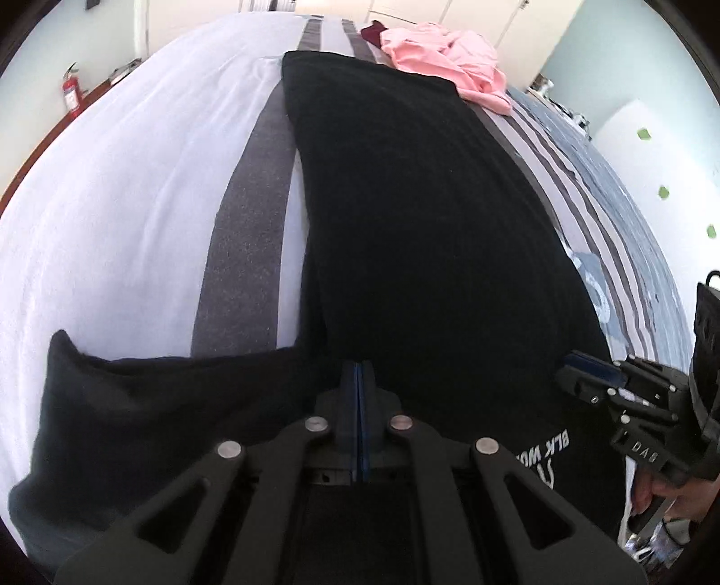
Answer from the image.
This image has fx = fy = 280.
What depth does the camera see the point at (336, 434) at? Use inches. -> Somewhere near 3.0 in.
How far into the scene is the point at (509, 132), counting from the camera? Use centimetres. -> Roughly 35.9 cm.
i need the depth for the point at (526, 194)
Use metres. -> Somewhere near 0.246 m.
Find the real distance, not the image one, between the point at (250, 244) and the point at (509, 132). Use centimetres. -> Close to 46.4 cm.
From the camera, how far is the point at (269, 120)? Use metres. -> Depth: 0.191 m.
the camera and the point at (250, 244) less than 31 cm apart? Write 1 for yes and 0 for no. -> 1
